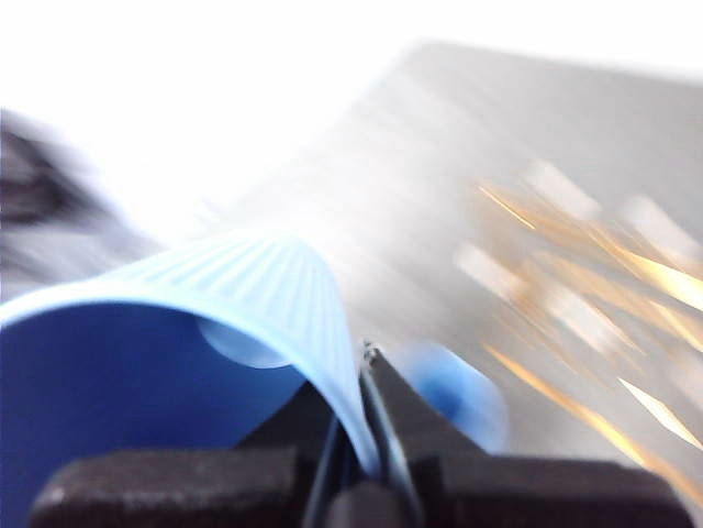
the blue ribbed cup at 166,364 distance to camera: 16.6 centimetres.
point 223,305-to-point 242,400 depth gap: 9.6 centimetres.
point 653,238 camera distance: 52.4 centimetres.
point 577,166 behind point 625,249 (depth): 9.2 centimetres.
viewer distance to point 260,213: 82.1 centimetres.
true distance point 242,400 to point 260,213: 66.5 centimetres.
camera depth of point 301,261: 16.6 centimetres.
